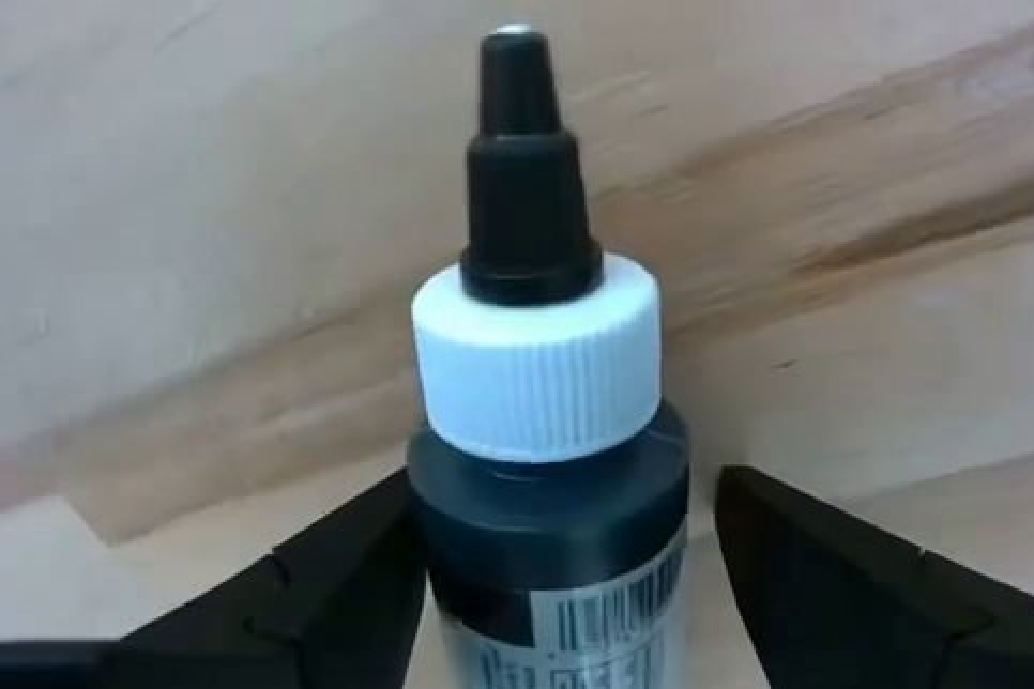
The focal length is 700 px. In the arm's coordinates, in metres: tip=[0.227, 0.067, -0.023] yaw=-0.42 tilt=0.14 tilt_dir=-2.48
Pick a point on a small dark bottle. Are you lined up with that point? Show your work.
Small dark bottle: at (546, 452)
Going straight down, the gripper lands at: (594, 500)
Offset right in the image ≈ -0.007 m
Offset up in the image ≈ 0.029 m
Image right, in the arm's axes = (cos(yaw), sin(yaw)) = (cos(-0.42), sin(-0.42)) = (0.913, -0.408)
Image up, in the arm's axes = (-sin(yaw), cos(yaw)) = (0.408, 0.913)
Move = offset right * image right + offset up * image up = -0.007 * (0.913, -0.408) + 0.029 * (0.408, 0.913) = (0.005, 0.029) m
Target = tip + move = (0.227, 0.067) + (0.005, 0.029) = (0.232, 0.096) m
Length of the move = sqrt(0.005^2 + 0.029^2) = 0.029 m
Lined up (within 0.02 m)? 0.029 >= 0.02, so no
